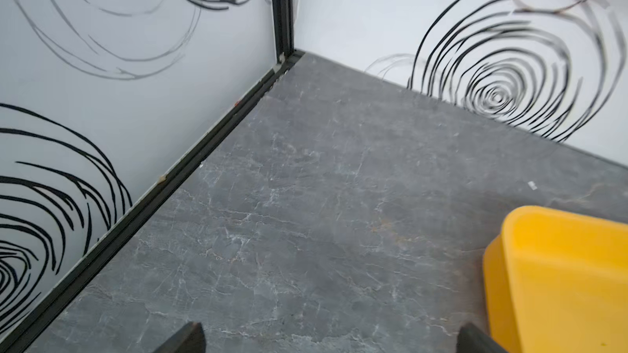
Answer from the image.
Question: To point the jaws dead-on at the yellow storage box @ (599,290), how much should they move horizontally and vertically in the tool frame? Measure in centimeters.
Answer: right by 31.9 / down by 16.0

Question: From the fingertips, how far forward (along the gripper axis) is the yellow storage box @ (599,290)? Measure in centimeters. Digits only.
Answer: 16.2

